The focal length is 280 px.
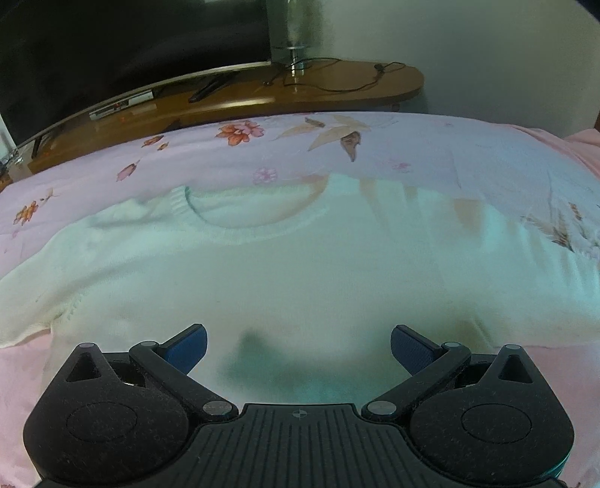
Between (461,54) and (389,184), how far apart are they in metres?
1.016

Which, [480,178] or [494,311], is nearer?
[494,311]

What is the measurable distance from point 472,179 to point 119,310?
39.6cm

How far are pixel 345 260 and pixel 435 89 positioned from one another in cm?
108.0

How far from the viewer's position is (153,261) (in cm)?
22.7

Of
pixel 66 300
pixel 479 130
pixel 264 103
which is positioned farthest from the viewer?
pixel 264 103

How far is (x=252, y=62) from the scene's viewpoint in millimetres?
645

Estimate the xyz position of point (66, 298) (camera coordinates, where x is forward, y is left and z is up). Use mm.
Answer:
(202, 230, -39)

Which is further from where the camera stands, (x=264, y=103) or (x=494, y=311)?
(x=264, y=103)

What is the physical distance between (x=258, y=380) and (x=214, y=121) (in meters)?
0.665

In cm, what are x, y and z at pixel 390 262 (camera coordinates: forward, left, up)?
(21.8, -7.3, -0.2)

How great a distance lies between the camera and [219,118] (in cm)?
62.7

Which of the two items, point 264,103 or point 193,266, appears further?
point 264,103

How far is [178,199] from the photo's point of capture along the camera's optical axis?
0.275m

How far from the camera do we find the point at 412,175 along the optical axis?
28.6cm

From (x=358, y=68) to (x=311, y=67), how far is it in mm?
159

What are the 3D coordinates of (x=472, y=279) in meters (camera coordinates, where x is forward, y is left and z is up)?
(0.206, -0.148, -0.017)

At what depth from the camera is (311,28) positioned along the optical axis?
0.679 metres

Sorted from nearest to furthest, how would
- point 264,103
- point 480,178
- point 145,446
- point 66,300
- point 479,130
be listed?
point 145,446 → point 66,300 → point 480,178 → point 479,130 → point 264,103

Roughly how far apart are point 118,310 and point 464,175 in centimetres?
39.0

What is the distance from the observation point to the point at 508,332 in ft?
0.572

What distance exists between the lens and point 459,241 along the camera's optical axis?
22.9 centimetres

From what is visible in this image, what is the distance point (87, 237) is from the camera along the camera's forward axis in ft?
0.822
